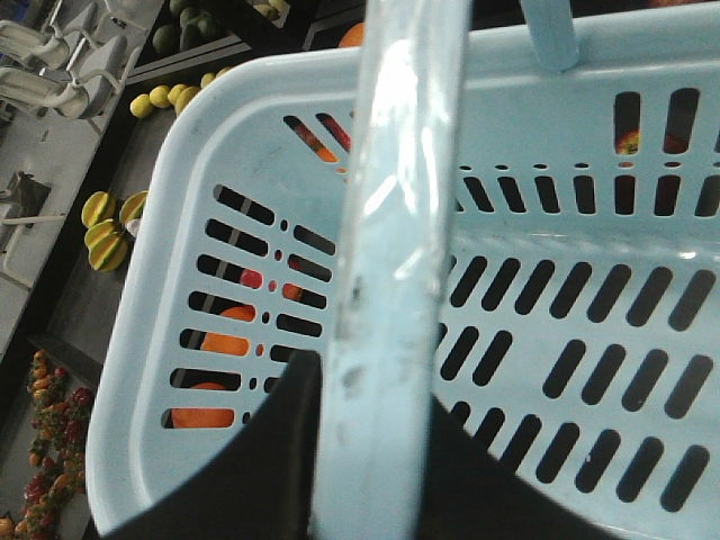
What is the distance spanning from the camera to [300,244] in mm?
333

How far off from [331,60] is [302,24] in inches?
36.03

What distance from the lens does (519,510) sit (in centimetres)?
6.4

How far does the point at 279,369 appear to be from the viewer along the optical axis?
0.31 metres

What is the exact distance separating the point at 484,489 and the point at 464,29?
6.6 centimetres

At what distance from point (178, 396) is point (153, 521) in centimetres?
18.6

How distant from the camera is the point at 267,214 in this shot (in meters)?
0.32

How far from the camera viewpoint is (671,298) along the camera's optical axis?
0.27 m

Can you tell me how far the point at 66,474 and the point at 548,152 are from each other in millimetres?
1116

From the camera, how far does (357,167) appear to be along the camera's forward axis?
83 mm

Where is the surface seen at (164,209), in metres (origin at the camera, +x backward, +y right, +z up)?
(-0.231, -0.076, 0.015)

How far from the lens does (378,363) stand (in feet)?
0.25

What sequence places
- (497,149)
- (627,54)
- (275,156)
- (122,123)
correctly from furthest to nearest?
(122,123), (275,156), (497,149), (627,54)

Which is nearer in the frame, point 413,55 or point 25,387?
point 413,55

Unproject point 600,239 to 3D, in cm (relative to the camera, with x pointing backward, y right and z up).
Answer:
(-29.2, 13.2, 0.3)

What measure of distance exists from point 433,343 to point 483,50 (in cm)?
13.7

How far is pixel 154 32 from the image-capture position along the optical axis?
1449 mm

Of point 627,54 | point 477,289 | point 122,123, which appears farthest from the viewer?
point 122,123

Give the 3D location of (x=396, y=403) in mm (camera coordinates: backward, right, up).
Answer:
(-74, 6, -21)

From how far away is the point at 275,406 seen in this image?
8.8 centimetres

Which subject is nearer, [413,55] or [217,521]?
[217,521]

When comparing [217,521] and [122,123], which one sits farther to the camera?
[122,123]

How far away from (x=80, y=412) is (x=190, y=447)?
1014 mm
